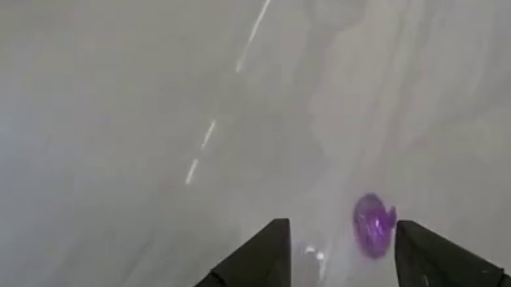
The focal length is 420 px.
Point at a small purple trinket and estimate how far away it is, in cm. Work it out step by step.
Position in the image: (373, 220)
Edges: (365, 253), (379, 199)
Size in the image = √((379 − 365)² + (253 − 199)²) = 56 px
Real size ≈ 2.2 cm
Depth = focal length × real size / size in the image = 420 × 2.2 / 56 = 16.5 cm
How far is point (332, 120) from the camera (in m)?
0.175
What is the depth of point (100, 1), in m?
0.169
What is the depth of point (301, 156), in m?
0.169
